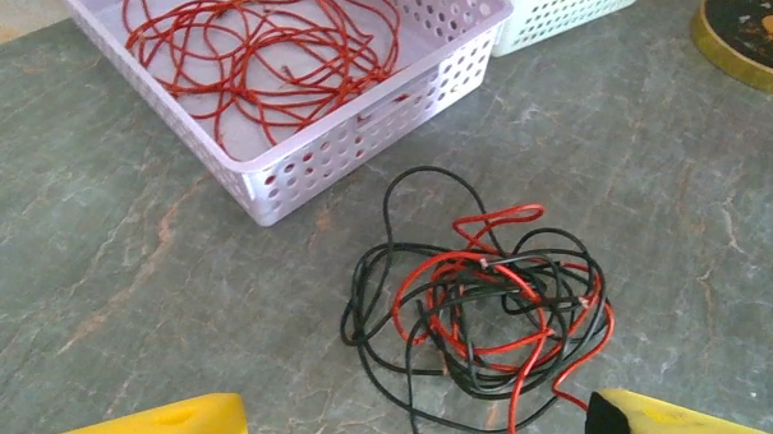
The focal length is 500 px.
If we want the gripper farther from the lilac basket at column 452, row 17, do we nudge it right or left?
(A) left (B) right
A
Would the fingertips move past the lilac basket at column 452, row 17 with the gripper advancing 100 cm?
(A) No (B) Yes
B
